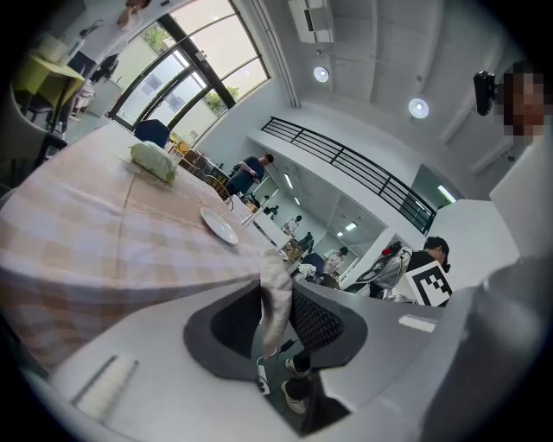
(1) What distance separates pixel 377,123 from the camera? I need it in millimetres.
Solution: 2892 mm
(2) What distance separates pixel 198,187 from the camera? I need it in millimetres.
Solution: 578 mm
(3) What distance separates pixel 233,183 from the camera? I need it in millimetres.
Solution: 2336 mm
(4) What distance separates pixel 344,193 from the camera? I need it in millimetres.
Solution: 3033 mm
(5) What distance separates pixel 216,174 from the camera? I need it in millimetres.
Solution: 3228 mm
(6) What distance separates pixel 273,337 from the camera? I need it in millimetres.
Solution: 86 mm
